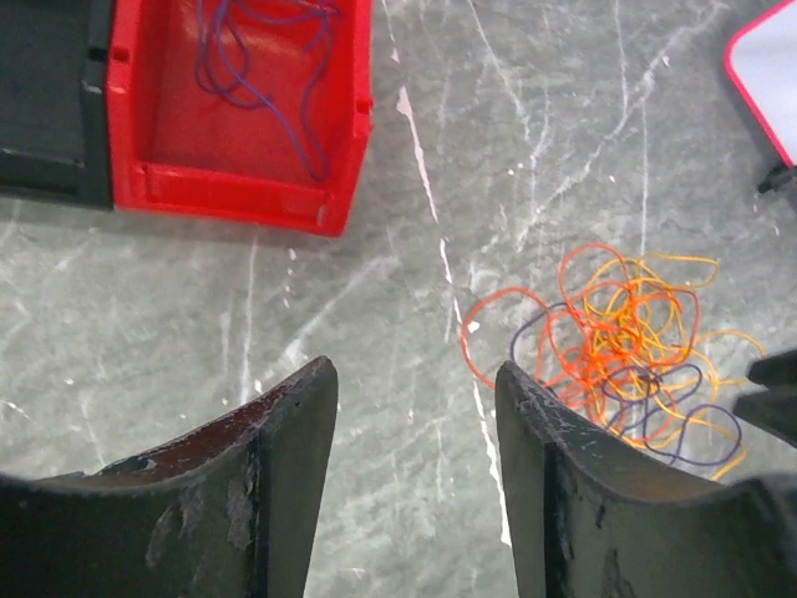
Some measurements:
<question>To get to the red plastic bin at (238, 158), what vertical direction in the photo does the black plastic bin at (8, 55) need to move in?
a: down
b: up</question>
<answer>a</answer>
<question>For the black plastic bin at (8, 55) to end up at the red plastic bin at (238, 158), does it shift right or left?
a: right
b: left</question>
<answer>a</answer>
